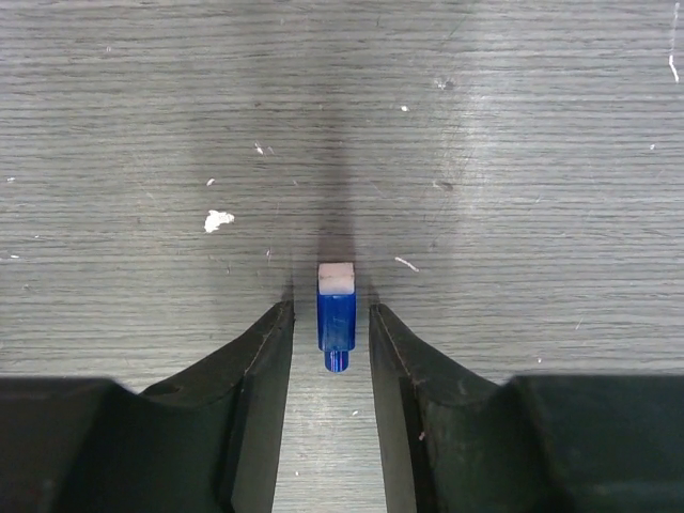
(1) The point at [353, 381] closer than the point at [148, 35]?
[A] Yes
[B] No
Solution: B
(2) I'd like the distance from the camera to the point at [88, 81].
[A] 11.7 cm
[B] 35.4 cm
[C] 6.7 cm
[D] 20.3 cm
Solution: A
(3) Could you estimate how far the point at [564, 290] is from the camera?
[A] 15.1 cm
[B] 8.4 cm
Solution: A
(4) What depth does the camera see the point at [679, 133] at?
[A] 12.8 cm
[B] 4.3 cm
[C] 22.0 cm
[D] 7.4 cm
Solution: A
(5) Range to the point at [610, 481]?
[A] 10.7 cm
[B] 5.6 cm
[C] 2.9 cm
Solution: C
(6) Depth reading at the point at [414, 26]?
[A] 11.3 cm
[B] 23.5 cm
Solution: A
